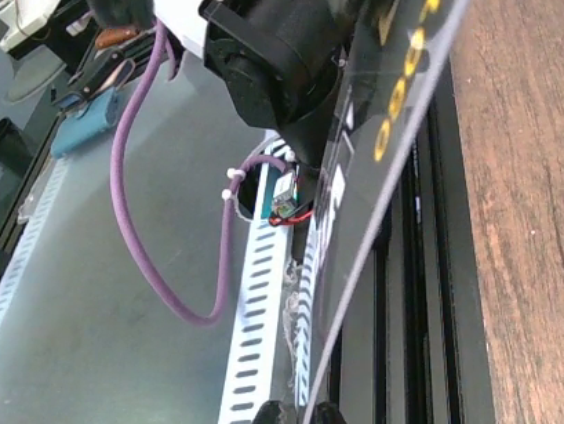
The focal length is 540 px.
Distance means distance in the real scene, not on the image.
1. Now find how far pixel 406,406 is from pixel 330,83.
20.9 cm
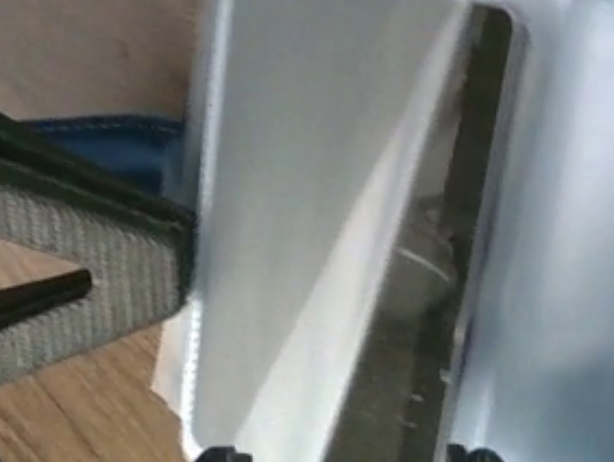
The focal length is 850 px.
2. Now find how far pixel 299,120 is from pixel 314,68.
0.8 cm
